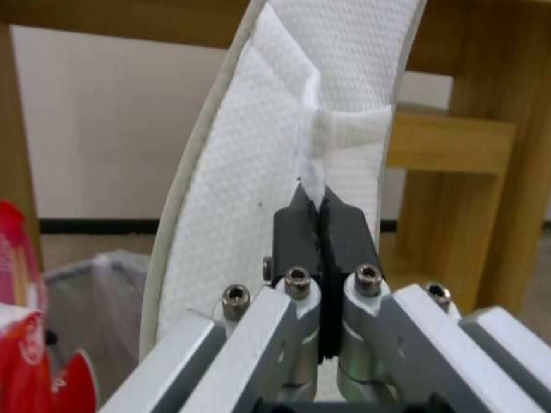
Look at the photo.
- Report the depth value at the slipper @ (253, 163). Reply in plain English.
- The z-distance from the camera to the slipper @ (253, 163) is 161 millimeters.
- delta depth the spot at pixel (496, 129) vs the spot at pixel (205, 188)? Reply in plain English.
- The depth of the spot at pixel (496, 129) exceeds that of the spot at pixel (205, 188) by 567 millimeters.
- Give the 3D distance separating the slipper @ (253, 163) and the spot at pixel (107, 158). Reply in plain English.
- The direct distance between the slipper @ (253, 163) and the spot at pixel (107, 158) works out to 1220 millimeters.
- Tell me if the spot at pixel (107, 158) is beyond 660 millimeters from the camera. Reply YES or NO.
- YES
